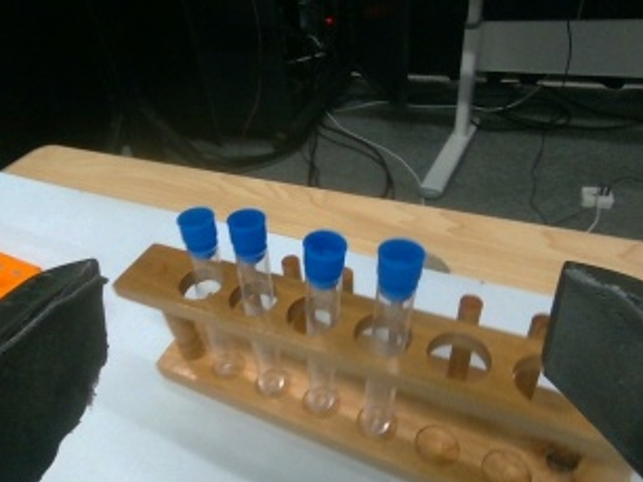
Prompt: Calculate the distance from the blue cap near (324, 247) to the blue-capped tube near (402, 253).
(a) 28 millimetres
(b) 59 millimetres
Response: (a)

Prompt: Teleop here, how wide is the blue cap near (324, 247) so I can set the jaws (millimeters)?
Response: 15 millimetres

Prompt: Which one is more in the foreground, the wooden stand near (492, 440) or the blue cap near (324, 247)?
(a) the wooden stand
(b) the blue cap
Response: (b)

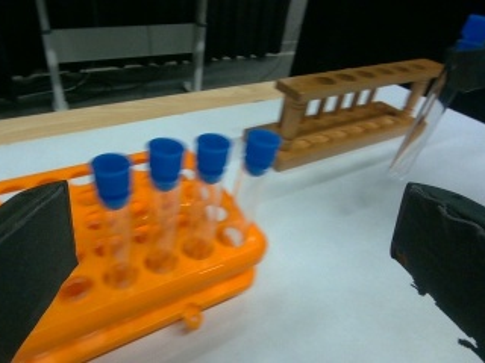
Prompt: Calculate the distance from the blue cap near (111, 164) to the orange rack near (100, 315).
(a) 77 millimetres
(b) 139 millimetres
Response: (a)

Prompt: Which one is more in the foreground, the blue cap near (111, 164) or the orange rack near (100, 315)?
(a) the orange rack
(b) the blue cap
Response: (b)

